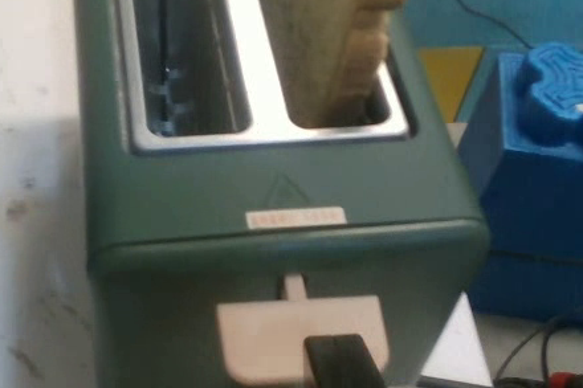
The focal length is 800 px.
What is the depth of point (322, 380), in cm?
15.7
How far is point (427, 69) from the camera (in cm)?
113.1
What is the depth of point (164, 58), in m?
0.40
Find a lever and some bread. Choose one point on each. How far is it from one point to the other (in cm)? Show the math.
Lever: pixel (278, 335), depth ≈ 23.9 cm
Bread: pixel (333, 25), depth ≈ 28.4 cm
Difference across the image ≈ 10.7 cm
Depth difference = 28.4 − 23.9 = 4.5 cm
Total distance = √(difference across the image² + depth difference²) = √(10.7² + 4.5²) = 11.6 cm
